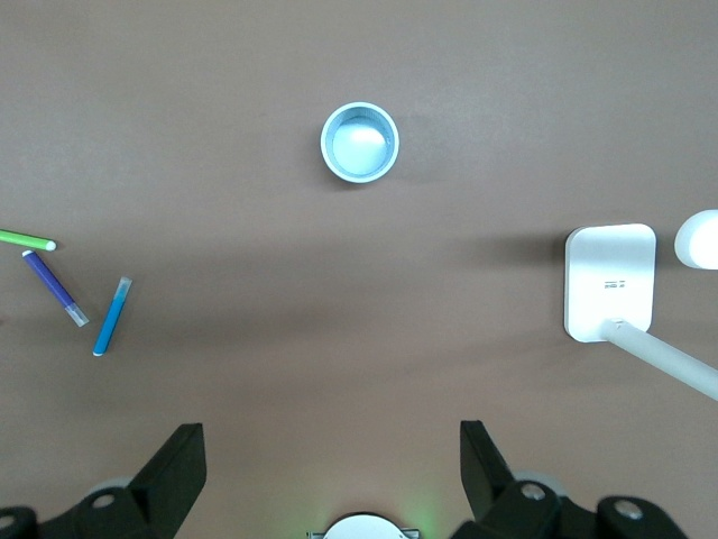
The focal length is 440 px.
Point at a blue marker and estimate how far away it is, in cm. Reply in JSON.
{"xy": [30, 257], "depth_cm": 62.2}
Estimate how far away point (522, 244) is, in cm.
61.6
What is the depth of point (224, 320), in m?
0.648
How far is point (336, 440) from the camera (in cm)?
68.6
